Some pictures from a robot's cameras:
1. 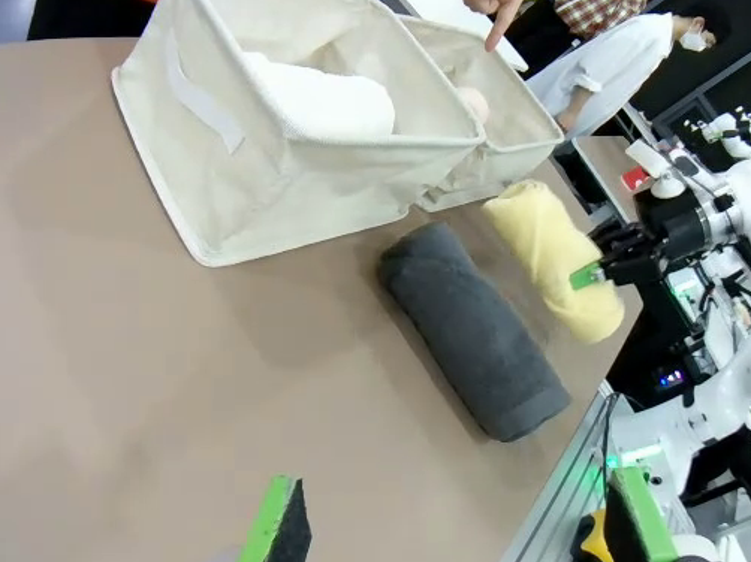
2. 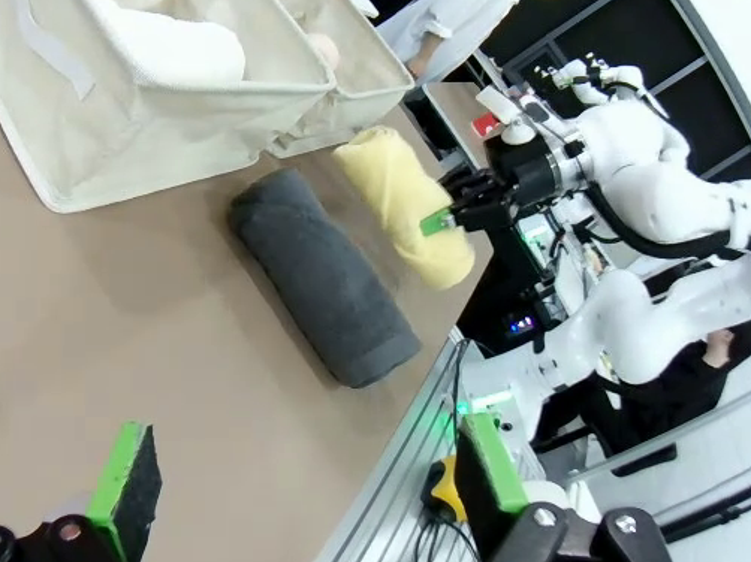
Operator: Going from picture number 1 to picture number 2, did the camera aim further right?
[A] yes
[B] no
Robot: [A] yes
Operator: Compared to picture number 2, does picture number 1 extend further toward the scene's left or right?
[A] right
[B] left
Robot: [B] left
